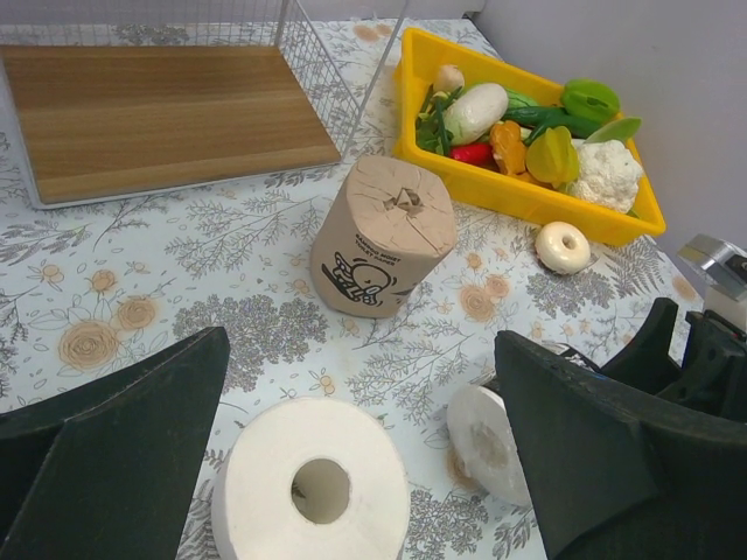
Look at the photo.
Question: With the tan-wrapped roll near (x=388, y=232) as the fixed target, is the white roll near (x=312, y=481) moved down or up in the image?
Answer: Up.

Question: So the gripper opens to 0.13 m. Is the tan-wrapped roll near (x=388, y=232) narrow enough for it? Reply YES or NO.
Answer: YES.

